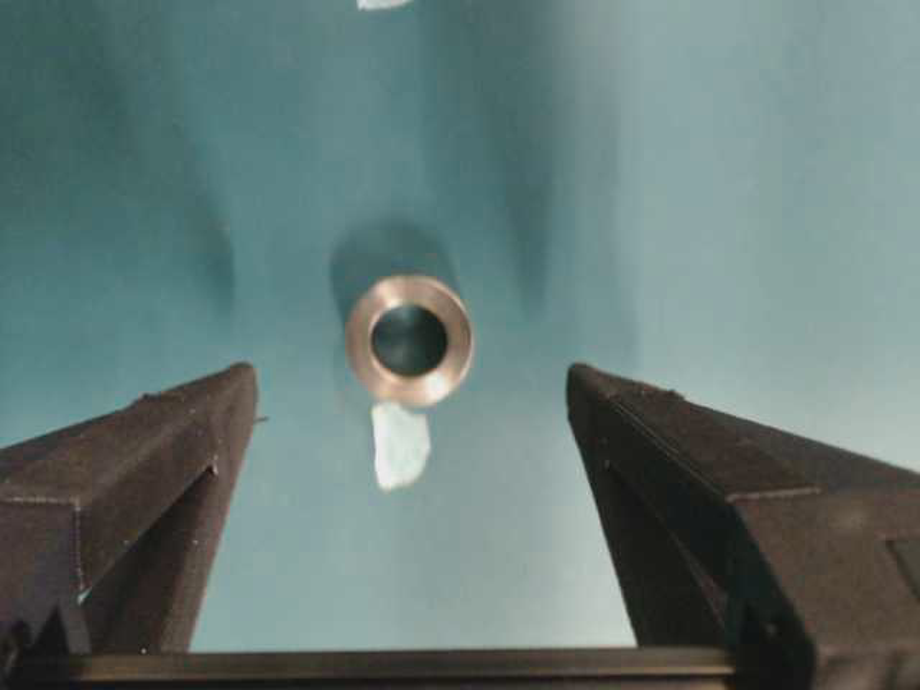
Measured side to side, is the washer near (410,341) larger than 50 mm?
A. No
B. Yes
A. No
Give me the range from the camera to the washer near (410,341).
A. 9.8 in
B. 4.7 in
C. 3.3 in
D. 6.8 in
D. 6.8 in
